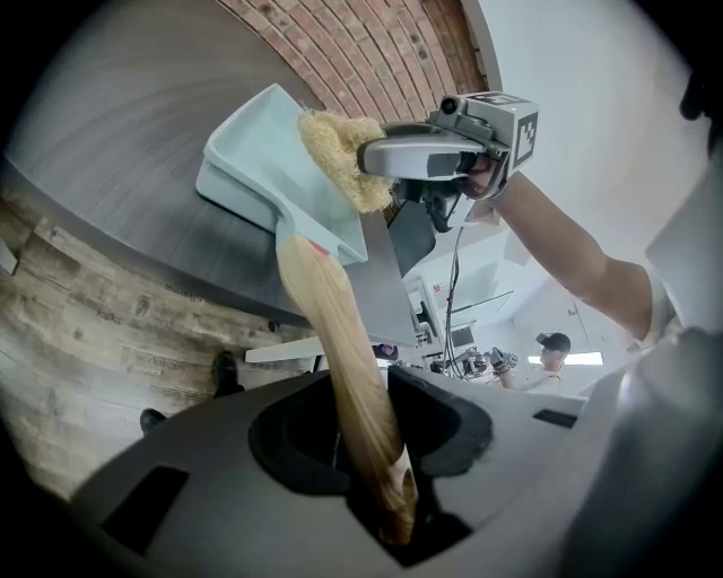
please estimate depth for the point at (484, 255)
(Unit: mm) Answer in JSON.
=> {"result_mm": 1212}
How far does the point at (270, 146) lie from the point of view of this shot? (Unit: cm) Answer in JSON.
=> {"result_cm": 13.5}
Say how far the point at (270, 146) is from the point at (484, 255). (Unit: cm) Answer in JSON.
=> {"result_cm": 152.9}
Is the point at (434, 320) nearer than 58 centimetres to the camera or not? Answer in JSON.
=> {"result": false}
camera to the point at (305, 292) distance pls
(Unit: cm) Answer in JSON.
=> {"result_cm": 9.3}
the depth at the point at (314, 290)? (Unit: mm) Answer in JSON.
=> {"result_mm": 92}
